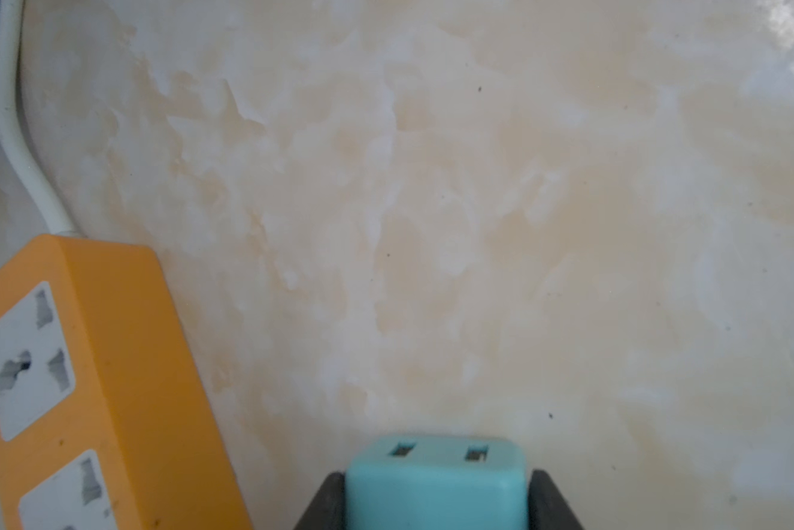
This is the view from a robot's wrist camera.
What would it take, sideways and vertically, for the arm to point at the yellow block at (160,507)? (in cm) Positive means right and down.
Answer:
[-7.3, 1.1]
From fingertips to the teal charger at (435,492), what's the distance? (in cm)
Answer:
1.7
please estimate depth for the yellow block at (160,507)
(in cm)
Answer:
10.4
